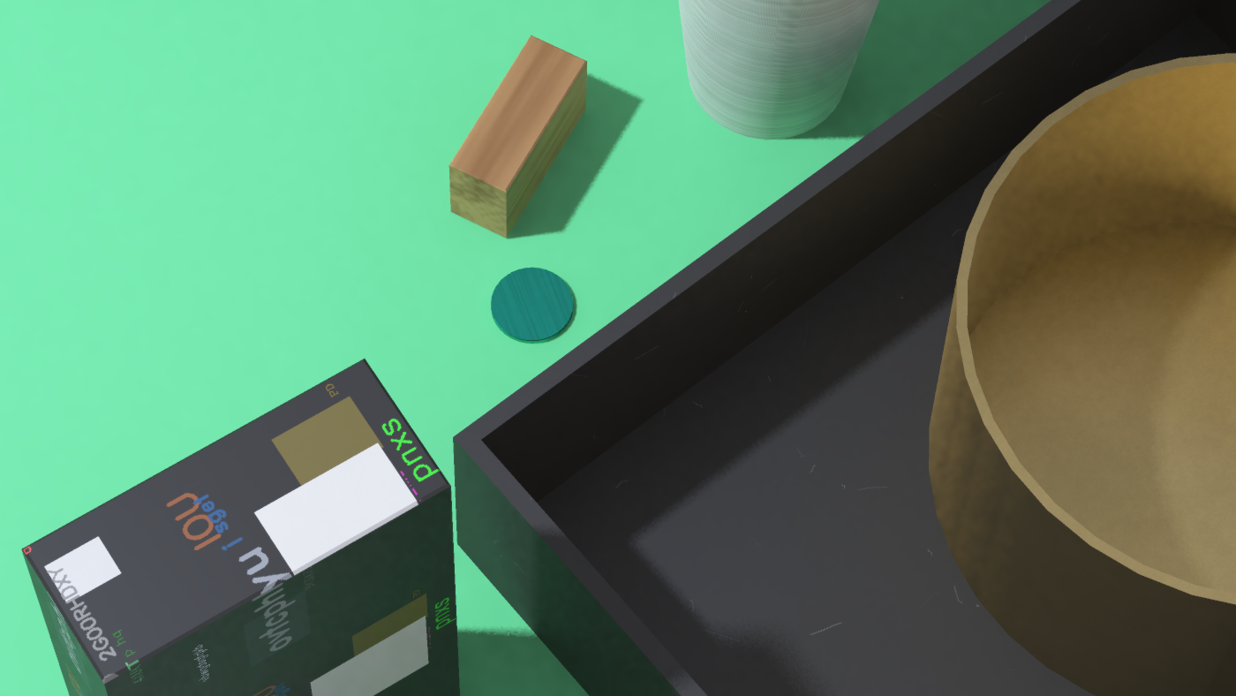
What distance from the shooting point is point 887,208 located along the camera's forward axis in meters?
1.046

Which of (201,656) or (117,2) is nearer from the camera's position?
(201,656)

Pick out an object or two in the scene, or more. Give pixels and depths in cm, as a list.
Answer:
- coin (531, 305): 105.7 cm

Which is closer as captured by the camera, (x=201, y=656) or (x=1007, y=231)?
(x=201, y=656)

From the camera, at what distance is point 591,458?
103.1 centimetres

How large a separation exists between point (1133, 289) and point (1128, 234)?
0.74 inches

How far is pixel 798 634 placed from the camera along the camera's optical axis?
1011 millimetres

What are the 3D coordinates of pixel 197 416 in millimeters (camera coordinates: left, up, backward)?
(125, -20, -1040)

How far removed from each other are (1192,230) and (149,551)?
0.384m

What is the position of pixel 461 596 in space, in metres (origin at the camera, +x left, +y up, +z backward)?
(0.046, -0.072, -1.017)

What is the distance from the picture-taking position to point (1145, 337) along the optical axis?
3.452 feet

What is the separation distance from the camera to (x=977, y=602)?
1.017m

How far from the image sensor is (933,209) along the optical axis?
3.524 feet

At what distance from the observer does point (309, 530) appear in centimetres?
83.1

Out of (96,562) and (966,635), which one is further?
(966,635)

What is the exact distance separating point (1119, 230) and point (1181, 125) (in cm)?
5.9

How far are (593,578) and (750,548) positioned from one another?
95 millimetres

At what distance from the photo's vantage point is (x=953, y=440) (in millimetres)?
979
